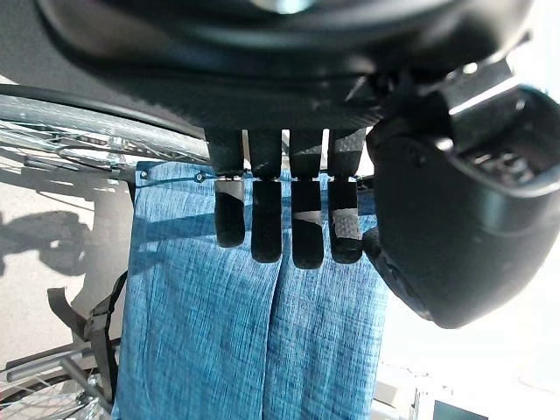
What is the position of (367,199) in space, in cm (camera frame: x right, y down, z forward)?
(6.0, -1.6, 21.2)

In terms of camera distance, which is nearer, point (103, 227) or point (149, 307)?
point (149, 307)

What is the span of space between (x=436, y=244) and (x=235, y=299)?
0.290 metres

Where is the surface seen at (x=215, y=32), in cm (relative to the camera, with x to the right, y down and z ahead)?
(-1.2, -2.9, 4.1)

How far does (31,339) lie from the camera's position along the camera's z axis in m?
0.625

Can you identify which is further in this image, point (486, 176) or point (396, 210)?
point (396, 210)

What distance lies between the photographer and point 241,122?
0.071 m

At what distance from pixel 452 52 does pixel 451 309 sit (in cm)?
5.4

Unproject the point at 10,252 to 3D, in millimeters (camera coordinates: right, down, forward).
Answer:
(-637, 76, 579)

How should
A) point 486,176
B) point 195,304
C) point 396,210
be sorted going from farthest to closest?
point 195,304
point 396,210
point 486,176

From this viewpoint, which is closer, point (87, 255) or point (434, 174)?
point (434, 174)

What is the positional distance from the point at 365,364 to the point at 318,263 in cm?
16.2

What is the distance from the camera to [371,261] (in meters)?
0.099

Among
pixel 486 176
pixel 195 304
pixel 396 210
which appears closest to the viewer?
pixel 486 176

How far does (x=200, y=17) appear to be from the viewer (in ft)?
0.127

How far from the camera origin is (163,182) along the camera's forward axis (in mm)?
415

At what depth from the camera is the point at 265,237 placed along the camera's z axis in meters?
0.131

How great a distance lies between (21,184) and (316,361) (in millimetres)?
753

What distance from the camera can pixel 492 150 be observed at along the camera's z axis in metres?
0.046

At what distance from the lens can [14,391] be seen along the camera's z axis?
0.569m

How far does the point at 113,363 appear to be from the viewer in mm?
511

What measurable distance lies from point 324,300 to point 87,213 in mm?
754

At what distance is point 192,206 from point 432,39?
0.374 metres
